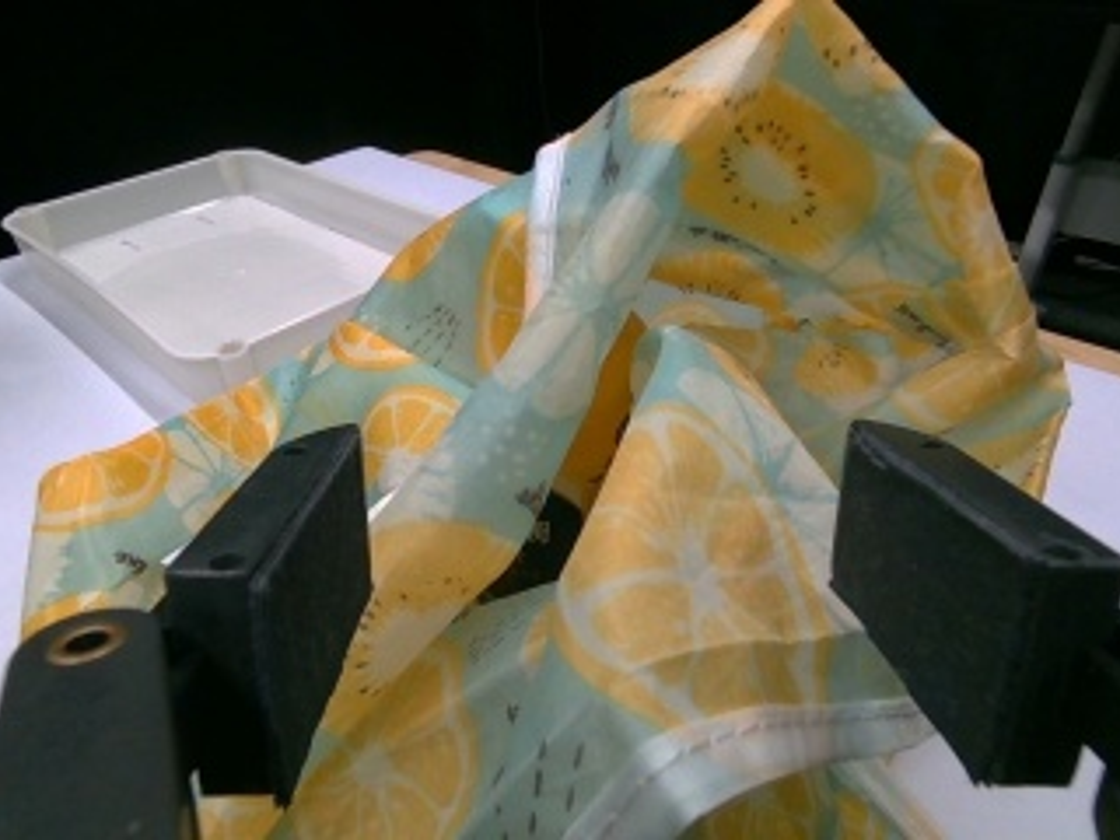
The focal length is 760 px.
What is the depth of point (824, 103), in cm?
15.2
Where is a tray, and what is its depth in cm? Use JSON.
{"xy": [222, 253], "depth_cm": 57.4}
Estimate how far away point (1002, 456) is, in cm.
17.7
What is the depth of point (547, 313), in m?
0.122
